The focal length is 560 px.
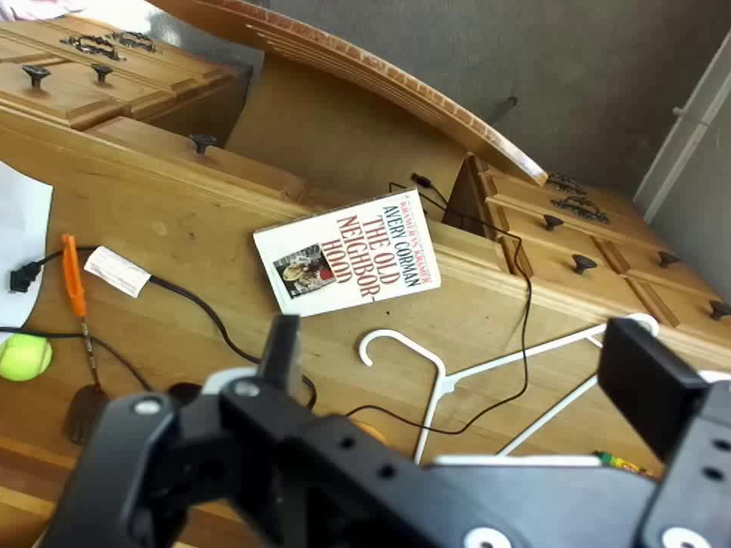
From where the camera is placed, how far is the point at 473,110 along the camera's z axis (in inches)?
48.21

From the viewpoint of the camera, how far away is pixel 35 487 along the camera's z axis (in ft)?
2.41

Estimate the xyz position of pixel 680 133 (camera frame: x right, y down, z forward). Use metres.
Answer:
(0.648, -0.290, 1.183)

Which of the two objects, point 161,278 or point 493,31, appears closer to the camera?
point 161,278

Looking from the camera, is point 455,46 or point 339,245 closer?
point 339,245

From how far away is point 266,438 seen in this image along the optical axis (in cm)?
9.8

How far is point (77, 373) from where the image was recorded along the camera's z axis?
0.70 m

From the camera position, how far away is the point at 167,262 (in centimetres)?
62.4

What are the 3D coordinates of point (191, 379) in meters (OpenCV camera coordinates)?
(-0.218, 0.132, 0.691)

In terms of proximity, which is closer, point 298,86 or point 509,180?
point 298,86

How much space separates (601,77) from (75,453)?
117.9 cm

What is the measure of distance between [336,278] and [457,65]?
0.77m

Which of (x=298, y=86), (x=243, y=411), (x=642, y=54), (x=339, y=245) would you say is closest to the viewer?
(x=243, y=411)

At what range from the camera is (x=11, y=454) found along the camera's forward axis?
0.75 m

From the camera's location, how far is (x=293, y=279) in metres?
0.60

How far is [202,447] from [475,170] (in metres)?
0.97

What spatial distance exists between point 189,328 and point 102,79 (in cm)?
36.0

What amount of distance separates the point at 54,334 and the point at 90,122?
26.0 cm

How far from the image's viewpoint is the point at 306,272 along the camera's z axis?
0.59 m

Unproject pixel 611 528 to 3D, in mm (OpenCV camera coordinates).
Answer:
(36, 37, 83)

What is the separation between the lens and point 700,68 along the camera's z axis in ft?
3.78

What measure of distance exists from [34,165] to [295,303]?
31.4cm

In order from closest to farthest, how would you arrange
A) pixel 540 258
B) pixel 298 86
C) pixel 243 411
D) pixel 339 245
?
1. pixel 243 411
2. pixel 339 245
3. pixel 540 258
4. pixel 298 86
